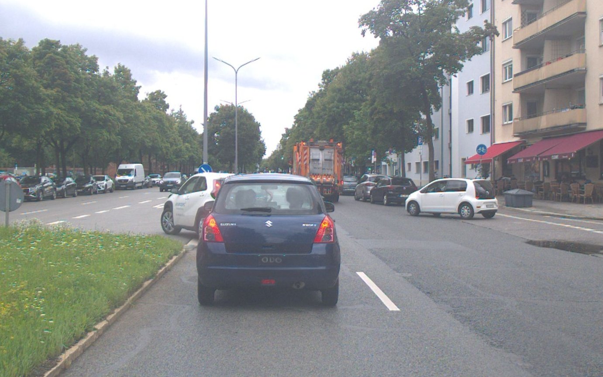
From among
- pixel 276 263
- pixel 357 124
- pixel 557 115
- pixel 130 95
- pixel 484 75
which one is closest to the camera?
pixel 276 263

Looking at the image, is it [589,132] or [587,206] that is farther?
[589,132]

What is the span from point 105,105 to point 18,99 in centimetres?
1894

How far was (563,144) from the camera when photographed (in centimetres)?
3613

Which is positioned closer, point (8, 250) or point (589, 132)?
point (8, 250)

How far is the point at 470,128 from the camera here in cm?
5693

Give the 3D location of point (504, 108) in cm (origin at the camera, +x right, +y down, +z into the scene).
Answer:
(1410, -531, 4890)

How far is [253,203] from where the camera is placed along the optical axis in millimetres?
9081

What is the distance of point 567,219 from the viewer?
24.8 metres

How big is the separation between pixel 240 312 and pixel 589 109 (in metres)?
32.8

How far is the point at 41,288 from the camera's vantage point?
22.8ft

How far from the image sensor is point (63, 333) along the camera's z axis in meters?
5.65

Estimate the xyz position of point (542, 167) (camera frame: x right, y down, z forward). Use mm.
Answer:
(14653, -1190, 42953)

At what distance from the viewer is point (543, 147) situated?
3865 cm

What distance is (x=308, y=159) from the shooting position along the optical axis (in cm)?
3827

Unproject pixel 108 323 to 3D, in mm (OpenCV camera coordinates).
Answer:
(-1844, 1234, 6756)

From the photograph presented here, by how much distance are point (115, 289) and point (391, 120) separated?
3603 centimetres

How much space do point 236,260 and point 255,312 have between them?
23.0 inches

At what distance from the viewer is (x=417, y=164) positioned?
7413 centimetres

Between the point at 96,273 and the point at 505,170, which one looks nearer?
the point at 96,273

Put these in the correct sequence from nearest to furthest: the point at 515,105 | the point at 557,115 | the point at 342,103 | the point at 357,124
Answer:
the point at 557,115 < the point at 515,105 < the point at 357,124 < the point at 342,103

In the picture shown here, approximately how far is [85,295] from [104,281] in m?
0.63

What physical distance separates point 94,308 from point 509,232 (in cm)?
1566
